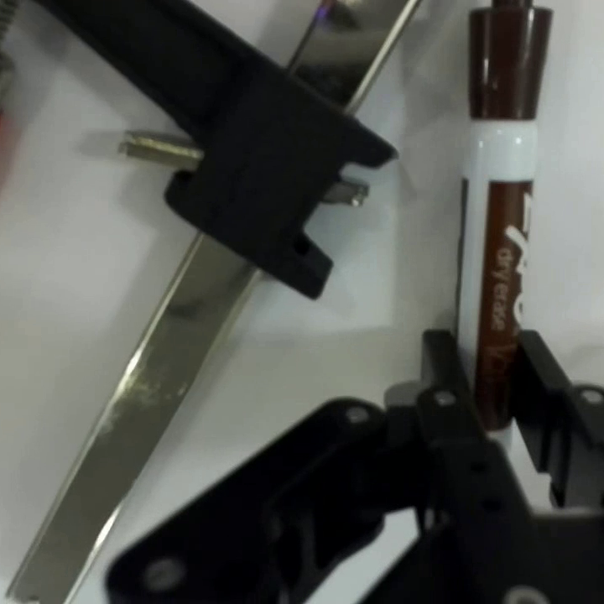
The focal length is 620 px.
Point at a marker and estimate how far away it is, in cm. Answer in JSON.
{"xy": [510, 26], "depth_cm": 12.6}
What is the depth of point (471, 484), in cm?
9.3
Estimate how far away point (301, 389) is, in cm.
16.9
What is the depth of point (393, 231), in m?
0.15
